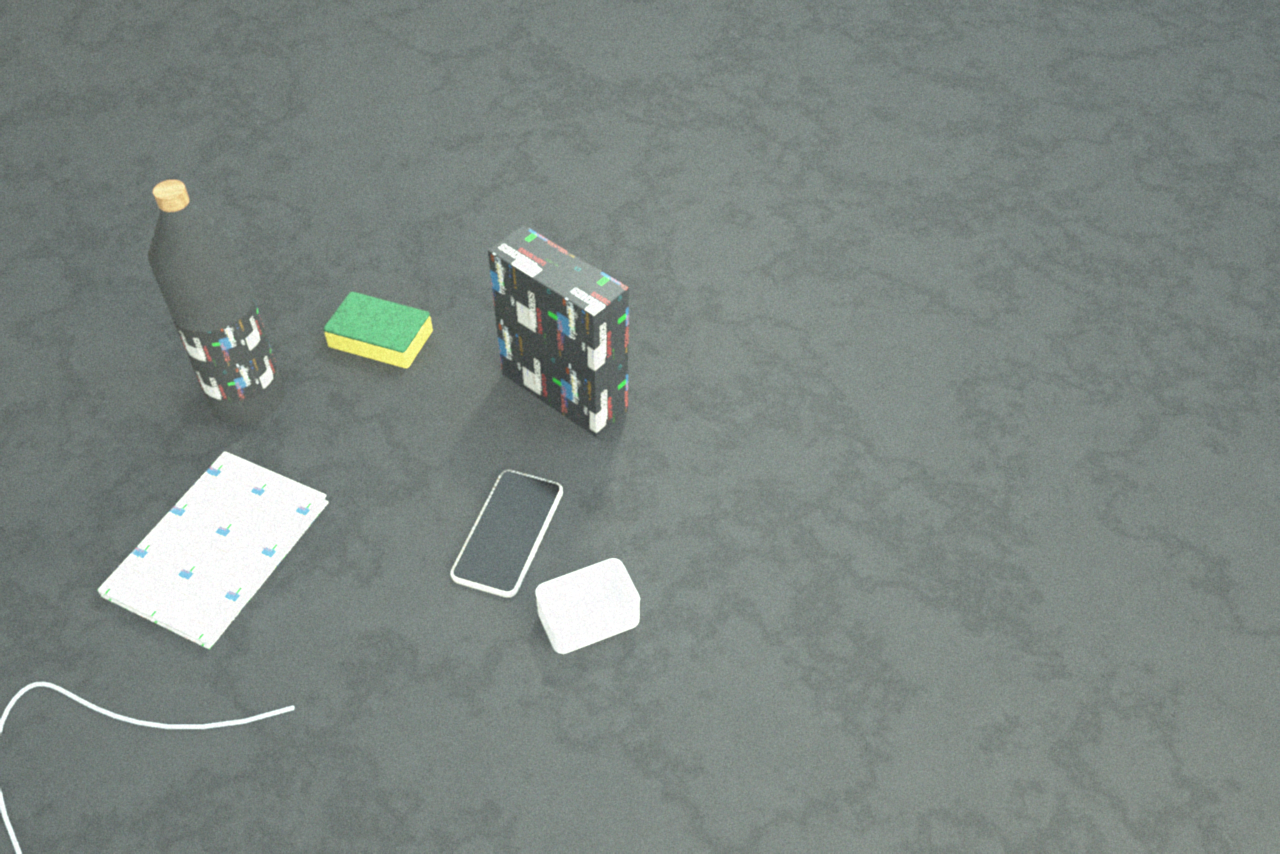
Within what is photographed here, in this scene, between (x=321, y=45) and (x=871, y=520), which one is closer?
(x=871, y=520)

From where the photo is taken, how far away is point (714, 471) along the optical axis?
1315 millimetres

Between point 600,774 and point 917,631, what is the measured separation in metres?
0.359

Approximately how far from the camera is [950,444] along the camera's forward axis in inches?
52.96

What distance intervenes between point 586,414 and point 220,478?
415 mm

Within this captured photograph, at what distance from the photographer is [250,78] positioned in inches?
70.97

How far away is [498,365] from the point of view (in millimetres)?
1416

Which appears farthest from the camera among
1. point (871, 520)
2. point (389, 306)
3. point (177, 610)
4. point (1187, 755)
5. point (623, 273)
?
point (623, 273)

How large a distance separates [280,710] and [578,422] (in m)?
0.459

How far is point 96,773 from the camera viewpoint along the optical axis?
42.35 inches

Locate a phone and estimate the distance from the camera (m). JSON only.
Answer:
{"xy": [507, 533], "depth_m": 1.246}

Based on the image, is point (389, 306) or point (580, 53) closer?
point (389, 306)

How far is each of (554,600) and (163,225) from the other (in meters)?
0.548

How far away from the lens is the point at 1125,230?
1596 mm

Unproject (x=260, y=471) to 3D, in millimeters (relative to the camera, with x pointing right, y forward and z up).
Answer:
(-426, 1289, -50)

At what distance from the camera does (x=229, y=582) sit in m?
1.195

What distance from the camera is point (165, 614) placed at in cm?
117.0

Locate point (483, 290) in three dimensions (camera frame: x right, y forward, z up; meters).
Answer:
(-0.205, 1.502, 0.178)
